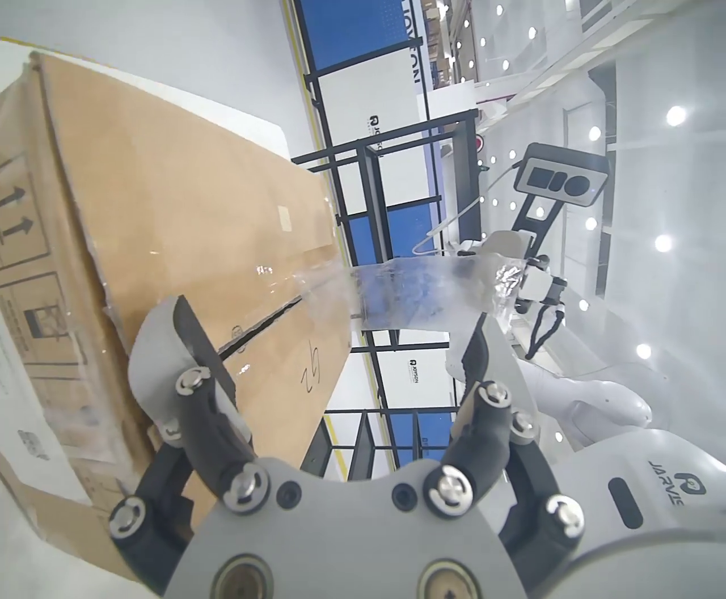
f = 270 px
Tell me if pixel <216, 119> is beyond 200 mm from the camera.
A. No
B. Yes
B
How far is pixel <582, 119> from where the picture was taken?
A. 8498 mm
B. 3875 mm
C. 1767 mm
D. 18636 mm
B
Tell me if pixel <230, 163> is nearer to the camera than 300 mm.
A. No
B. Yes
B
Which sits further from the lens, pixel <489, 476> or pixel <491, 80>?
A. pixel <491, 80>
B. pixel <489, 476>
A
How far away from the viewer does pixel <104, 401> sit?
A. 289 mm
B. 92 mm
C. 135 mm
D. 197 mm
B
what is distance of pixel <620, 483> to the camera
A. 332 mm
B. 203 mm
A
